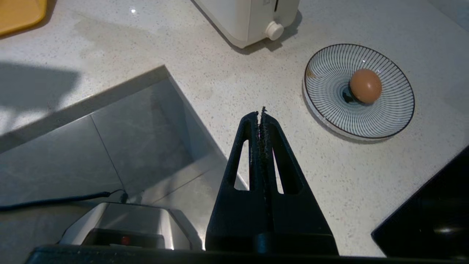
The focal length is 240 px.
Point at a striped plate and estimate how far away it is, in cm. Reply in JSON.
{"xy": [364, 122], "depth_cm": 37.1}
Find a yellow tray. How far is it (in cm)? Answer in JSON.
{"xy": [22, 12], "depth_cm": 40.4}
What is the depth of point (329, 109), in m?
0.376
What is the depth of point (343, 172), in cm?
34.3
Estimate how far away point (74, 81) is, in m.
0.365
